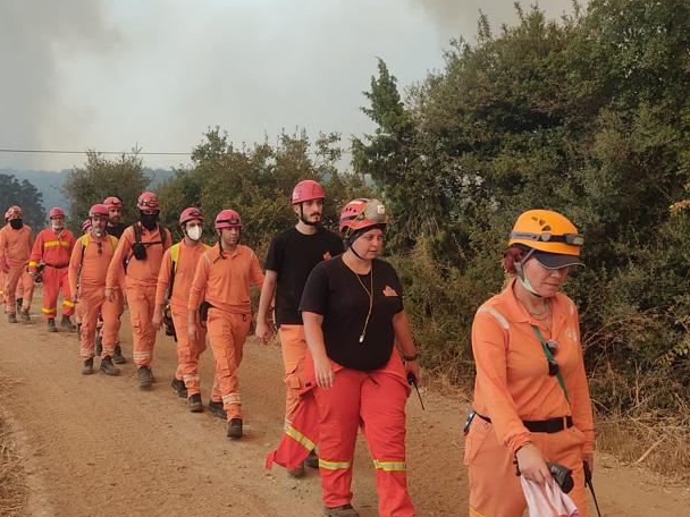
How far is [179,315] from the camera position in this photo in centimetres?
709

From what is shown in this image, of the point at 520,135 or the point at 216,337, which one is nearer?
the point at 216,337

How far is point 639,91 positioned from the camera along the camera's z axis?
7115mm

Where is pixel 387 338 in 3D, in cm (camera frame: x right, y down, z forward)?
(27, 52, 425)

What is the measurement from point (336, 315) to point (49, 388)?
16.4 feet

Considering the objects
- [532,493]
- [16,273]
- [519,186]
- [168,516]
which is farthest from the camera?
[16,273]

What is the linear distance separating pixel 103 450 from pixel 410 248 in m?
5.57

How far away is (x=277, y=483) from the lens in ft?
16.5

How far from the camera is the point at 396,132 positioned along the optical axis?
964 cm

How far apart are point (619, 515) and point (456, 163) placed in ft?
17.6

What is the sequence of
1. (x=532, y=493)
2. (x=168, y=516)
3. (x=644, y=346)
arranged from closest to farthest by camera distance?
(x=532, y=493)
(x=168, y=516)
(x=644, y=346)

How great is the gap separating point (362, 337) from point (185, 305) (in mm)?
3482

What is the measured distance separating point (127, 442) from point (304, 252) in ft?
8.07

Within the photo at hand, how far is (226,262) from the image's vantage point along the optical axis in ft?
20.9

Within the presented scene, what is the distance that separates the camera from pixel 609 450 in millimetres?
6026

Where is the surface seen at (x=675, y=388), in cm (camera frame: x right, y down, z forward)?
(304, 122, 642)

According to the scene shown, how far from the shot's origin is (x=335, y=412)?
4200 mm

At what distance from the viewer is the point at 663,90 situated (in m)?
6.96

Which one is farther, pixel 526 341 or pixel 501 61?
pixel 501 61

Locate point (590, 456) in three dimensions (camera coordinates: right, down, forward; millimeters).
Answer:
(1122, 921, 3137)

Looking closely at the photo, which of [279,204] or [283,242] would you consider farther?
[279,204]

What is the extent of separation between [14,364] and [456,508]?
6721mm

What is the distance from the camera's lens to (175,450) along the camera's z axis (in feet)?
18.4
